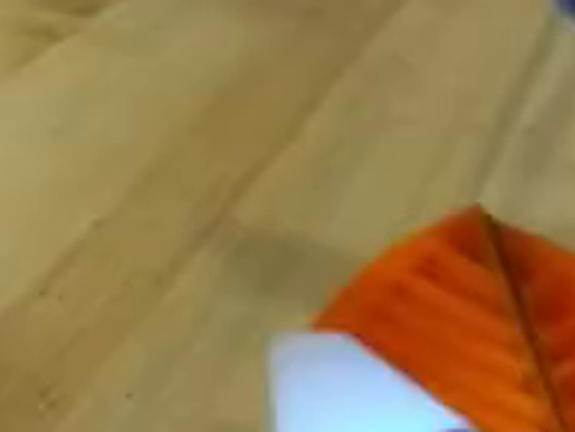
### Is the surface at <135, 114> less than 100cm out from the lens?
Yes

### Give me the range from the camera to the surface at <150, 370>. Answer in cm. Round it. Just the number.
39

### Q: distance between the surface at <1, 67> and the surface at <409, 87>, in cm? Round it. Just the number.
21

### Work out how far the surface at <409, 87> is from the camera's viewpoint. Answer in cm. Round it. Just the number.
57

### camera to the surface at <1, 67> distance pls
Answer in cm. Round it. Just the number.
53

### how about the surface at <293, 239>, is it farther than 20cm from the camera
Yes

